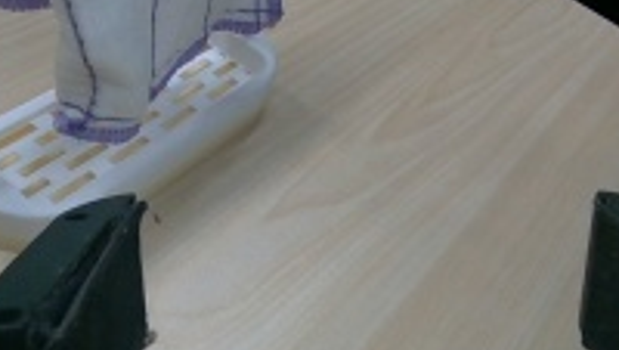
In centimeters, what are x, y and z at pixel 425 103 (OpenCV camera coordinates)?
(6.8, -4.2, 39.5)

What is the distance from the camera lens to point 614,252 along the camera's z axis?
0.294 feet

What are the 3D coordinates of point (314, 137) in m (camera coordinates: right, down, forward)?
(0.002, -0.019, 0.349)

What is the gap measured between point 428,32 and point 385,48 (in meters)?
0.044

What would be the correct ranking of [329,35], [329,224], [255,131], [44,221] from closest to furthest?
[44,221] → [329,224] → [255,131] → [329,35]

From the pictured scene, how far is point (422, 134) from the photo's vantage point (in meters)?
0.374

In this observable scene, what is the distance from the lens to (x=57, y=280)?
0.221 ft

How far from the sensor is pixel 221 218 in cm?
29.8

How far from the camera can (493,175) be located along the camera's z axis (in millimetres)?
367

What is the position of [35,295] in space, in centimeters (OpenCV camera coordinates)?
(-2.6, 1.2, 6.4)

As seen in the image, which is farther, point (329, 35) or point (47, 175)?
point (329, 35)

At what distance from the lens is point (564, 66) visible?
18.32 inches

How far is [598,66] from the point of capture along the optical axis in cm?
47.7

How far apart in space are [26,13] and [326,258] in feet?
0.674

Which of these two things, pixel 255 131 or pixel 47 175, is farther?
pixel 255 131

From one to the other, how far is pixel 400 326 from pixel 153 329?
0.103 meters

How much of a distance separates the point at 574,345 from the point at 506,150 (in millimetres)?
123

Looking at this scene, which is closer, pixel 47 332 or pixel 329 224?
pixel 47 332

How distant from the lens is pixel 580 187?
0.380m

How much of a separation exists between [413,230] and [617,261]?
23.6cm

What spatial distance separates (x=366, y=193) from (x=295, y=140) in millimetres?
46

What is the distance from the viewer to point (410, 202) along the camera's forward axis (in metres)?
0.337

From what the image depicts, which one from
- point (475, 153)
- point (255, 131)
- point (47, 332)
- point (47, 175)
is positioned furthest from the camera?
point (475, 153)
